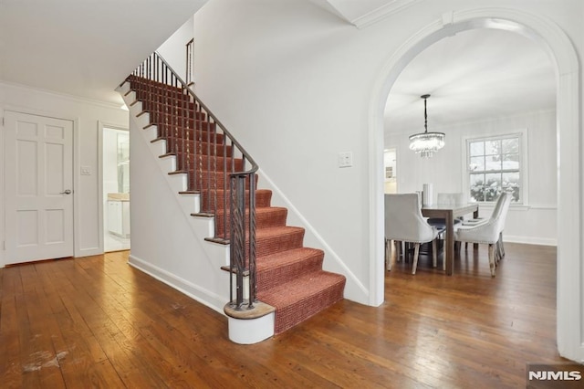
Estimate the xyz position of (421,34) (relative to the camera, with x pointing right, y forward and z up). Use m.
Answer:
(0.90, 2.00, 1.11)

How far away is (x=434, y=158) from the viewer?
6223 millimetres

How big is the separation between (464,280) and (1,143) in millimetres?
5614

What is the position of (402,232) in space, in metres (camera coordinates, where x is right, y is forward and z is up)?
(1.27, 3.30, -0.43)

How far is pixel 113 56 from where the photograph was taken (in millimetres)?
3016

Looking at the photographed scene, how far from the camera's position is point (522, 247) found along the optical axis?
4.63 meters

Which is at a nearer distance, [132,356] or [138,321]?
[132,356]

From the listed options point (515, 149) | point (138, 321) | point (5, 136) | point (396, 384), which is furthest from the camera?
point (515, 149)

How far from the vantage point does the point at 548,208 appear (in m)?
4.91

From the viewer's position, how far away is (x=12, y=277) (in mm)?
3176

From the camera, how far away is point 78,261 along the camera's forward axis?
12.9ft

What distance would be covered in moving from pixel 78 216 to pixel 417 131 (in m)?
6.55

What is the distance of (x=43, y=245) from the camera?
154 inches

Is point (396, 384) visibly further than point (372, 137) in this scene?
No

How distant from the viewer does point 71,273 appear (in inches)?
130

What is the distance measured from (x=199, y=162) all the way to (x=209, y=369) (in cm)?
211

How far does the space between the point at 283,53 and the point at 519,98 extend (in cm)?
375

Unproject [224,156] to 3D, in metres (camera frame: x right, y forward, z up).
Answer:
(-0.53, 2.30, 0.30)

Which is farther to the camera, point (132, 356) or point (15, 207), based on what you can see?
point (15, 207)

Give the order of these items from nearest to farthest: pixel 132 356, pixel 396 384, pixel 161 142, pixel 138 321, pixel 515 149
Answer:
pixel 396 384 < pixel 132 356 < pixel 138 321 < pixel 161 142 < pixel 515 149

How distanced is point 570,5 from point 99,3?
3.01 meters

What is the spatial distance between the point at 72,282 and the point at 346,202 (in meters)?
2.88

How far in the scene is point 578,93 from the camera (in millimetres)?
1469
